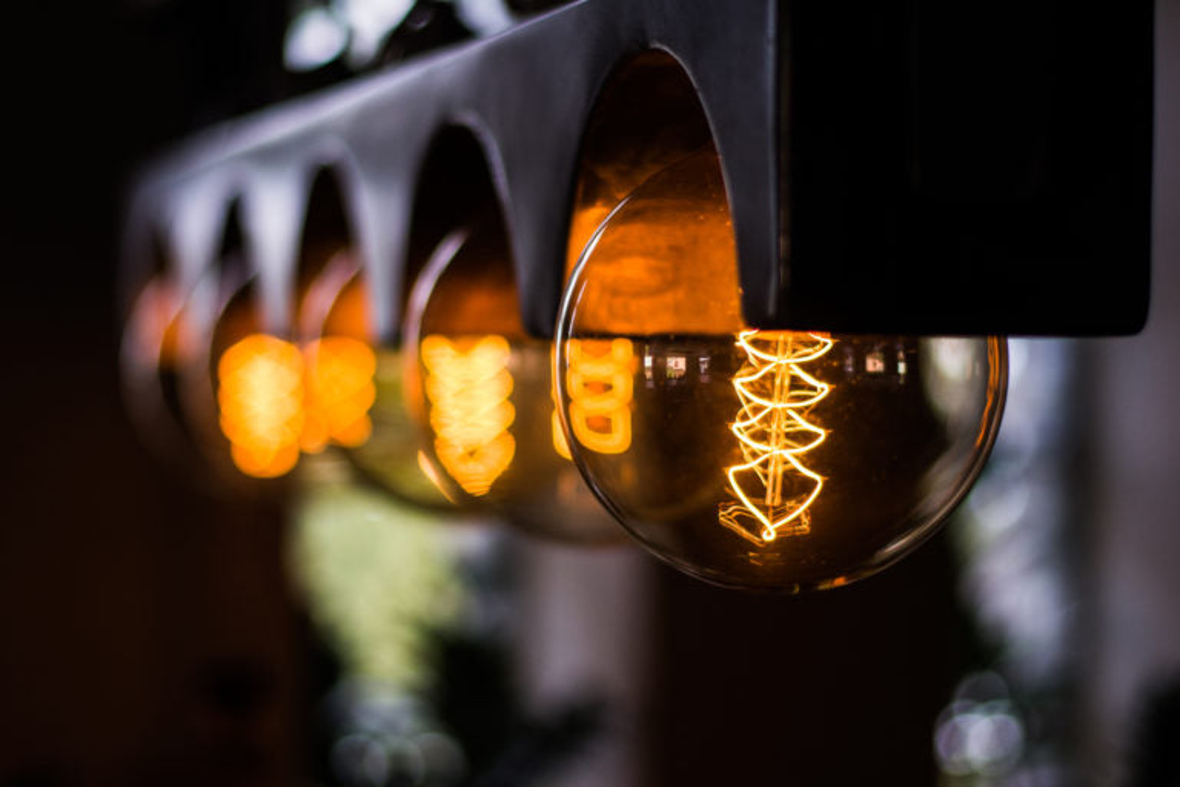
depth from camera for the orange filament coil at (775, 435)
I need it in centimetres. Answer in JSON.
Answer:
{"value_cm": 41}
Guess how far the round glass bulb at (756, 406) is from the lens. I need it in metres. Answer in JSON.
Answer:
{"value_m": 0.41}
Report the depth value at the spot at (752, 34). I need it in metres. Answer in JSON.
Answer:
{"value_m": 0.40}
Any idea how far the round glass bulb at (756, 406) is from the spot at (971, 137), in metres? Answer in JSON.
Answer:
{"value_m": 0.07}
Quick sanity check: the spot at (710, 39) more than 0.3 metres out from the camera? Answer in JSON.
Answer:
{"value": true}
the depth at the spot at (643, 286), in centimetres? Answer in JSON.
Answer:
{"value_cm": 44}
